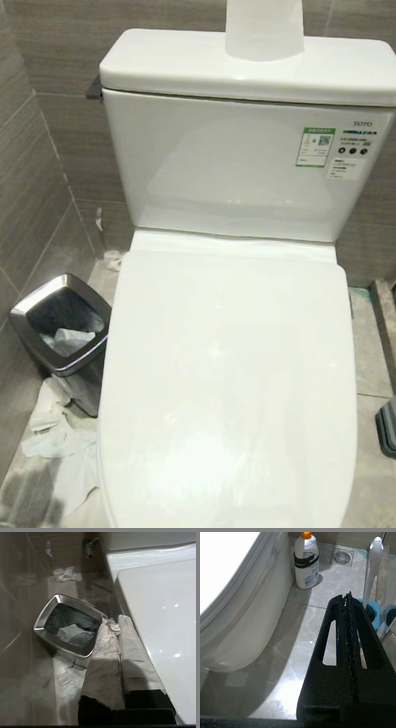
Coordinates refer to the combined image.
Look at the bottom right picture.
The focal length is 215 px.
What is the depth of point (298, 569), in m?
0.740
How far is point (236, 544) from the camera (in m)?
0.381
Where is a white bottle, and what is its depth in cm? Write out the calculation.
Location: (306, 561)
Edges: (293, 558), (319, 558)
Span in pixels = 319 - 293 = 26 px
Physical span ~ 8.5 cm
Depth = focal length * physical span / span in pixels = 215 * 8.5 / 26 = 70.3 cm
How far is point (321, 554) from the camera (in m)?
0.933
